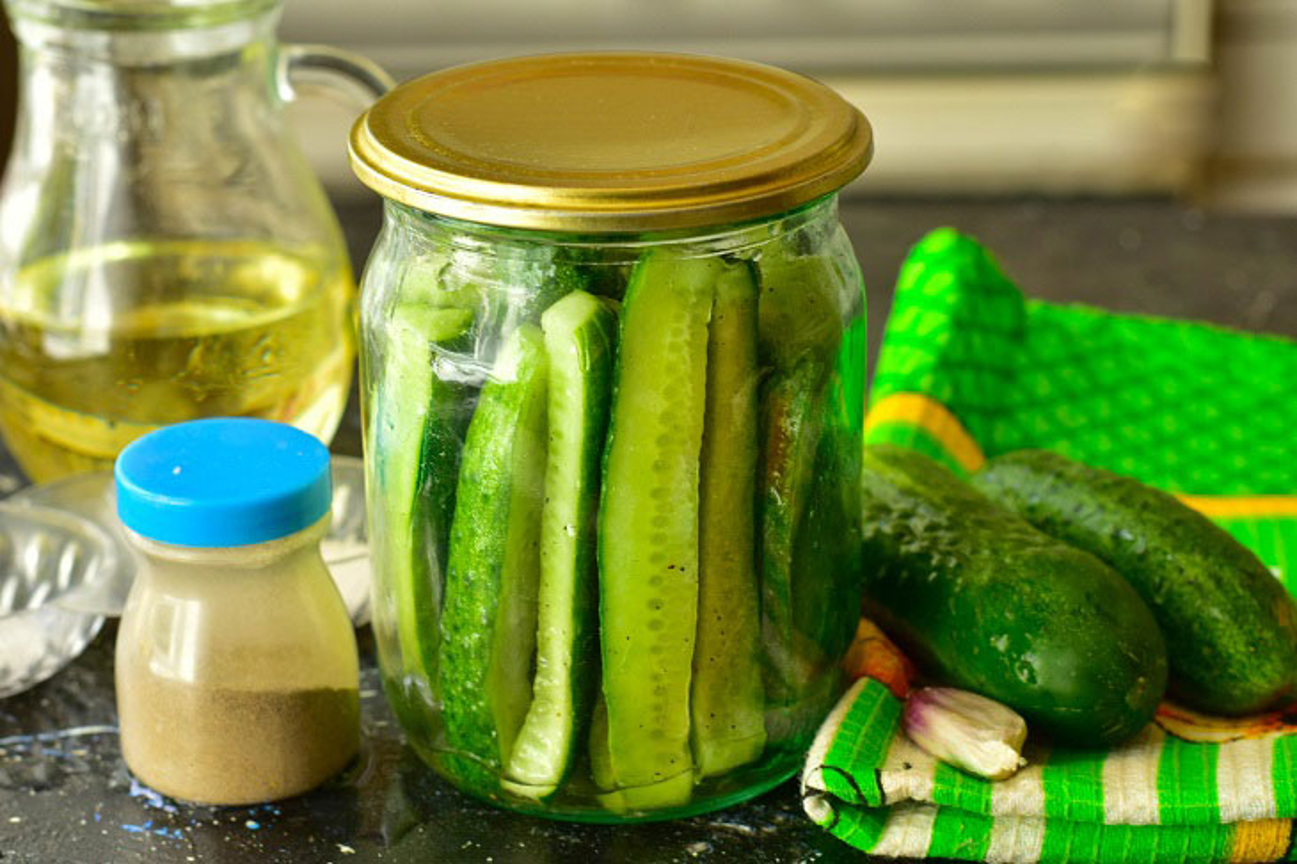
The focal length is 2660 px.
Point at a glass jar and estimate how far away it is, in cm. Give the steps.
Pixel: (613, 427)
Edges: (608, 54), (613, 816)
Apparent size = √((613 − 608)² + (816 − 54)²) = 762 px
Real size ≈ 12.7 cm
Distance = focal length × real size / apparent size = 2660 × 12.7 / 762 = 44.3 cm
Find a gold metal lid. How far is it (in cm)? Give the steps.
Pixel: (610, 143)
Edges: (350, 143), (869, 139)
Apparent size = √((869 − 350)² + (143 − 139)²) = 519 px
Real size ≈ 8.6 cm
Distance = focal length × real size / apparent size = 2660 × 8.6 / 519 = 44.1 cm
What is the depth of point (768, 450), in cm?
44.4
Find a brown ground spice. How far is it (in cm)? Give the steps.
Pixel: (237, 740)
Edges: (123, 738), (358, 740)
Apparent size = √((358 − 123)² + (740 − 738)²) = 235 px
Real size ≈ 4.2 cm
Distance = focal length × real size / apparent size = 2660 × 4.2 / 235 = 47.5 cm
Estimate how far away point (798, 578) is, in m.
0.46
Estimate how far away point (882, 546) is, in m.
0.49
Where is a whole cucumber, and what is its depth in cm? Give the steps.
Pixel: (1004, 605)
Edges: (862, 491), (1150, 715)
Apparent size = √((1150 − 862)² + (715 − 491)²) = 365 px
Real size ≈ 6.4 cm
Distance = focal length × real size / apparent size = 2660 × 6.4 / 365 = 46.6 cm
